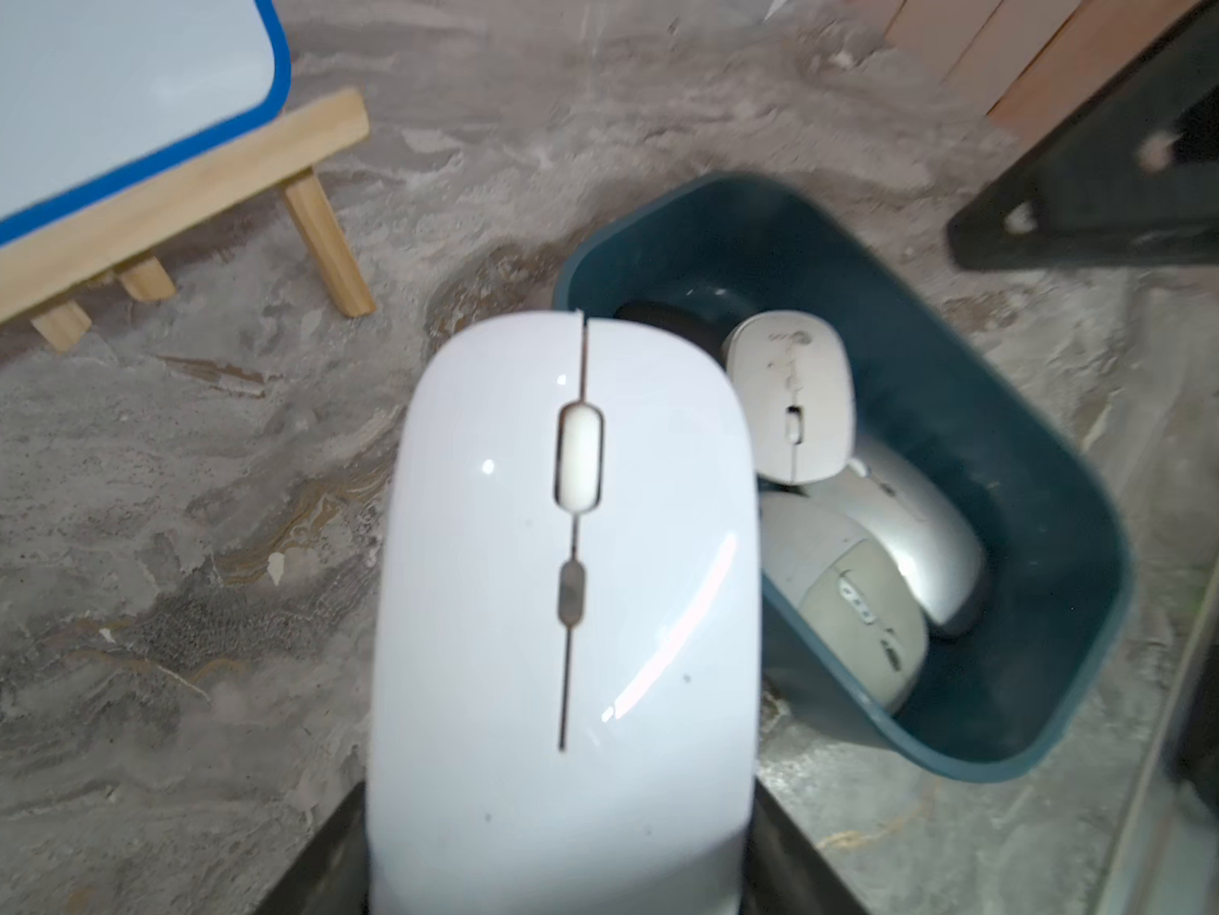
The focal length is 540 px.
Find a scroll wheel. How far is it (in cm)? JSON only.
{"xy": [578, 467], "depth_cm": 7.3}
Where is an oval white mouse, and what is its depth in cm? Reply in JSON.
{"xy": [785, 356], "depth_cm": 24.9}
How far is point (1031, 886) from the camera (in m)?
0.222
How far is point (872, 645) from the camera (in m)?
0.205
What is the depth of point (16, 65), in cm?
13.2
